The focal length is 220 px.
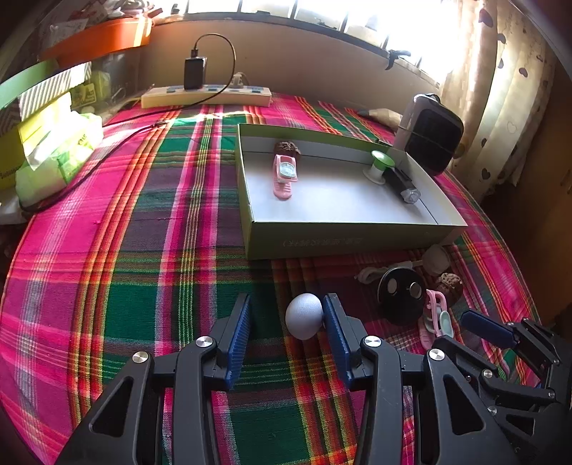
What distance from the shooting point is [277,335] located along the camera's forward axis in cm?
12.0

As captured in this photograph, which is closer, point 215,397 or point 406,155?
point 215,397

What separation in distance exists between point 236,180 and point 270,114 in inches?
8.19

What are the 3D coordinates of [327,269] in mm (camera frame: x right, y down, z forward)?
(30, 18, 156)

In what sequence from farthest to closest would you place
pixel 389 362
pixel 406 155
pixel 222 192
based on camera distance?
pixel 406 155 > pixel 222 192 > pixel 389 362

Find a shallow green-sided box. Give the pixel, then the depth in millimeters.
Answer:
(343, 236), 145 millimeters

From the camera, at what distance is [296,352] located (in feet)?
0.379

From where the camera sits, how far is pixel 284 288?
14.0 centimetres

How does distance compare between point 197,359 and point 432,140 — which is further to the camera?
point 432,140

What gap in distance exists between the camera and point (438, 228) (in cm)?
16.7

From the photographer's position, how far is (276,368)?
107 millimetres

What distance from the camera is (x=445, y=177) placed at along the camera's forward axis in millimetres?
375

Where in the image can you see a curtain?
(501, 89)

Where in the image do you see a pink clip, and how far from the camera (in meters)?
[284,175], 0.175 meters

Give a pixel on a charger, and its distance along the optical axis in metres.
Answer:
(194, 73), 0.289 metres

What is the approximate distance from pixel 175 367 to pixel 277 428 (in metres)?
0.065

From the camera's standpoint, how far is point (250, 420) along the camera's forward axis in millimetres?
86

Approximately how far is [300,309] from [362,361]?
46 mm

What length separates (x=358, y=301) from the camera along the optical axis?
5.69 inches

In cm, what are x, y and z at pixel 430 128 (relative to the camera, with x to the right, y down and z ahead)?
(23.4, -18.6, 26.5)

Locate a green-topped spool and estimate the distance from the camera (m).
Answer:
(381, 166), 0.235 m

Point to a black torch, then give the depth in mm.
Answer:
(402, 184), 234 mm

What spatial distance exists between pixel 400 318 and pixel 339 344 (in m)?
0.076
